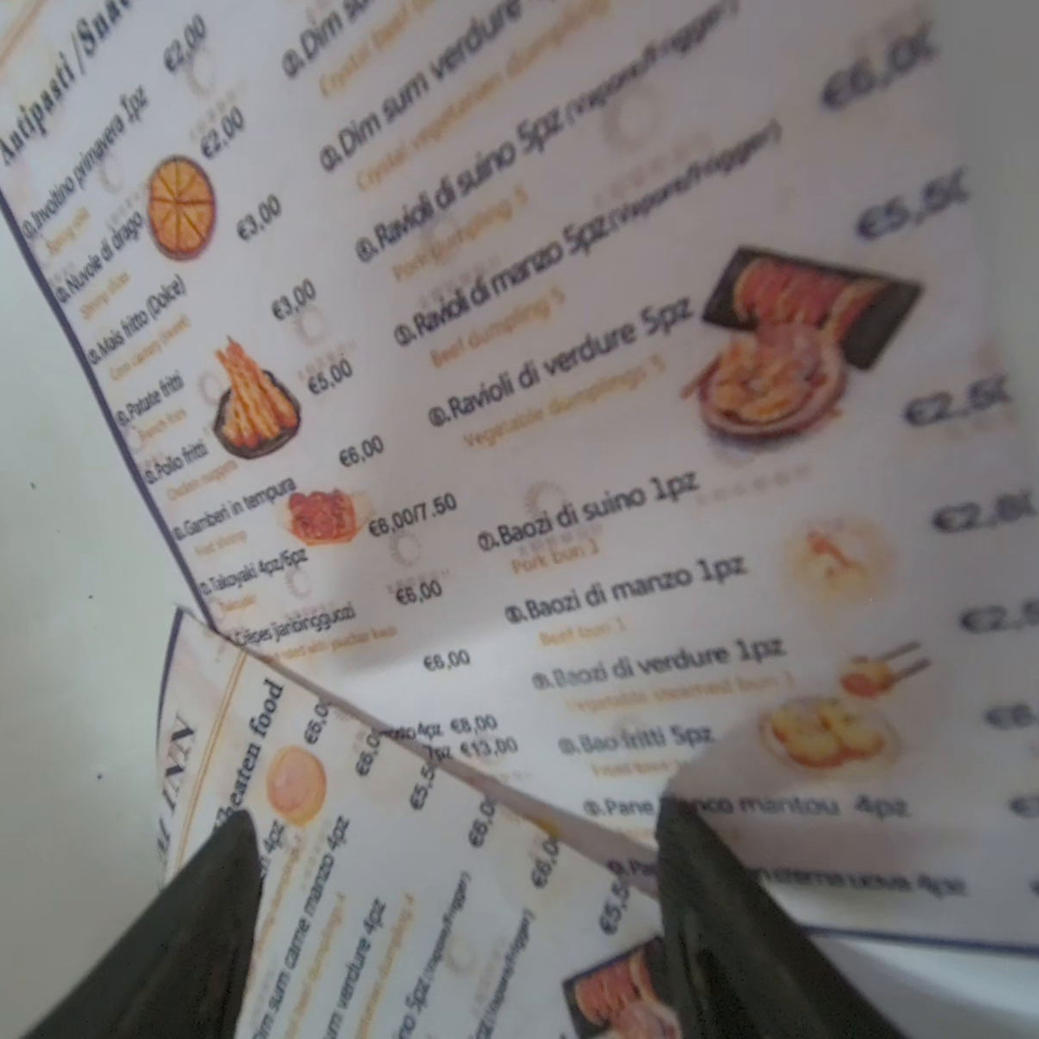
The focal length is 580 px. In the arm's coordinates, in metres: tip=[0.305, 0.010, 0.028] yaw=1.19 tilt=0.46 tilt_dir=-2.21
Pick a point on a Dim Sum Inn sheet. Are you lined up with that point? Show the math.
Dim Sum Inn sheet: at (517, 293)
Going straight down, the gripper lands at: (500, 783)
Gap right in the image ~ 0.001 m
Gap up in the image ~ 0.080 m
Image right, in the arm's axes = (cos(yaw), sin(yaw)) = (cos(1.19), sin(1.19)) = (0.372, 0.928)
Image up, in the arm's axes = (-sin(yaw), cos(yaw)) = (-0.928, 0.372)
Move = gap right * image right + gap up * image up = 0.001 * (0.372, 0.928) + 0.080 * (-0.928, 0.372) = (-0.074, 0.031) m
Target = tip + move = (0.305, 0.010) + (-0.074, 0.031) = (0.231, 0.041) m
Length of the move = sqrt((-0.074)**2 + 0.031**2) = 0.080 m
Lined up (within 0.02 m)? 0.080 >= 0.02, so no
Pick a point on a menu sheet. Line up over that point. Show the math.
Menu sheet: at (436, 921)
Going straight down, the gripper lands at: (500, 783)
Gap right in the image ~ -0.009 m
Gap up in the image ~ -0.026 m
Image right, in the arm's axes = (cos(yaw), sin(yaw)) = (cos(1.19), sin(1.19)) = (0.372, 0.928)
Image up, in the arm's axes = (-sin(yaw), cos(yaw)) = (-0.928, 0.372)
Move = gap right * image right + gap up * image up = -0.009 * (0.372, 0.928) + (-0.026) * (-0.928, 0.372) = (0.021, -0.018) m
Target = tip + move = (0.305, 0.010) + (0.021, -0.018) = (0.326, -0.008) m
Length of the move = sqrt(0.021**2 + (-0.018)**2) = 0.028 m
Already lined up (within 0.02 m)? 0.028 >= 0.02, so no
